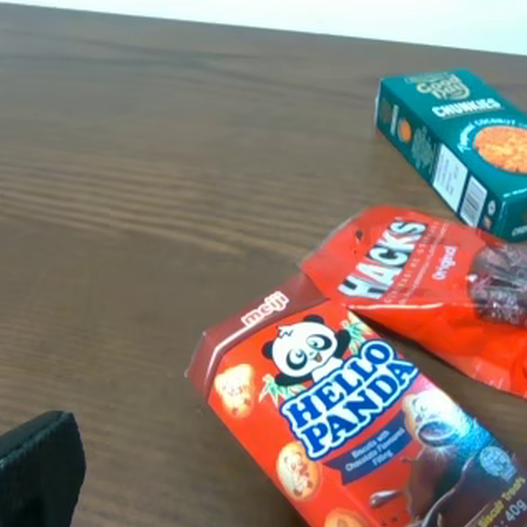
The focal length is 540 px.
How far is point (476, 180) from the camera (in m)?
0.333
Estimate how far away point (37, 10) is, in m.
0.611
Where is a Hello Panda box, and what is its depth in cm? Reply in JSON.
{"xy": [391, 469], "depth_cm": 19.3}
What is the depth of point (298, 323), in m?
0.238
